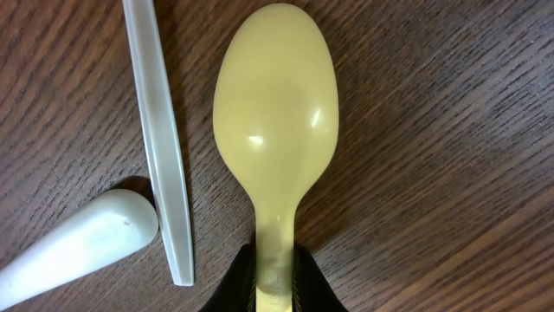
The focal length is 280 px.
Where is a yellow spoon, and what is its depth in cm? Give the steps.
Position in the image: (275, 102)
Endpoints: (223, 158), (331, 158)
Size in the image = 331 − 223 = 108 px
True size ≈ 3.0 cm
Distance from the camera = focal length × true size ÷ size in the image = 280 × 3.0 ÷ 108 = 7.8 cm
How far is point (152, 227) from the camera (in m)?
0.09
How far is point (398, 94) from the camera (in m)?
0.08
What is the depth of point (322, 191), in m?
0.09
